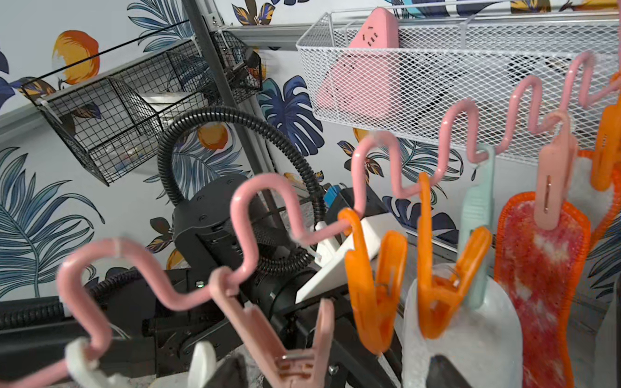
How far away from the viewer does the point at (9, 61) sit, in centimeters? Close to 54.4 cm.
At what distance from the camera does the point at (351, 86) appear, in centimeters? Somewhere near 42.2 cm.
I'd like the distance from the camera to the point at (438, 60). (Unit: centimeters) I'd estimate 35.7 cm.
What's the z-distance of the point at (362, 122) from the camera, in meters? The point at (362, 122) sits about 0.424 m away.
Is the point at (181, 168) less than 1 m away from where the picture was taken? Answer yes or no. yes
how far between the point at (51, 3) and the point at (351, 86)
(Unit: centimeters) Approximately 52.5 cm.
